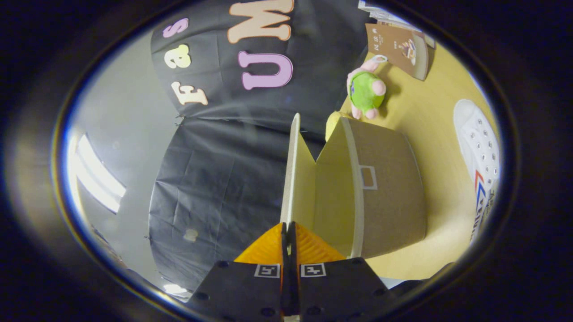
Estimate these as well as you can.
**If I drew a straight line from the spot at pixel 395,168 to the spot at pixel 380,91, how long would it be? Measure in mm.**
221 mm.

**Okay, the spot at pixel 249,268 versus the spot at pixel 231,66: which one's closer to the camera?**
The spot at pixel 249,268.

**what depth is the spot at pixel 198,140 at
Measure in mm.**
1017 mm.

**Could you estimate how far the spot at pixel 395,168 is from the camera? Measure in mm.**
197 mm.

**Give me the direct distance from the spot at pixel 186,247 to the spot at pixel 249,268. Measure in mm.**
1070 mm.

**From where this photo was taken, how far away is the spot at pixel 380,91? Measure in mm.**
254 mm.

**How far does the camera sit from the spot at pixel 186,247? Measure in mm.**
658 mm.

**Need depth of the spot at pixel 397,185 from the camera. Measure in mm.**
182 mm.

